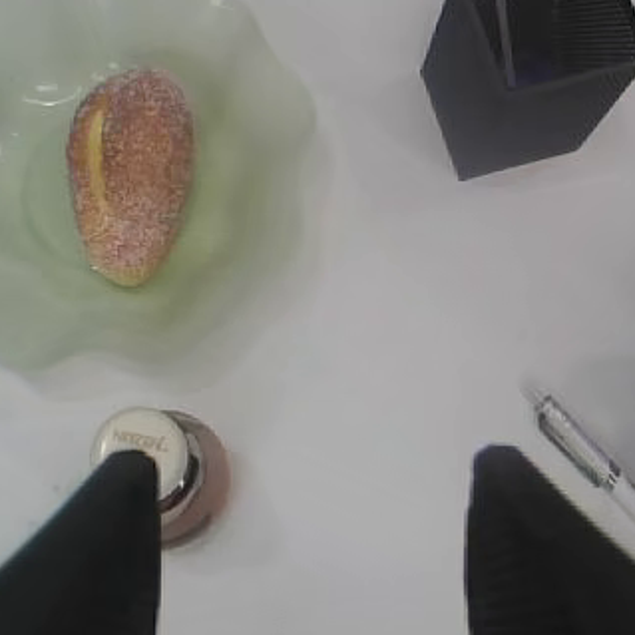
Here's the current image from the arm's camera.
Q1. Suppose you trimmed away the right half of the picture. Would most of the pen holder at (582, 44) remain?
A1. No

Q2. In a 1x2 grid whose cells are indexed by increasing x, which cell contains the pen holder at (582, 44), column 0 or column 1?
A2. Column 1

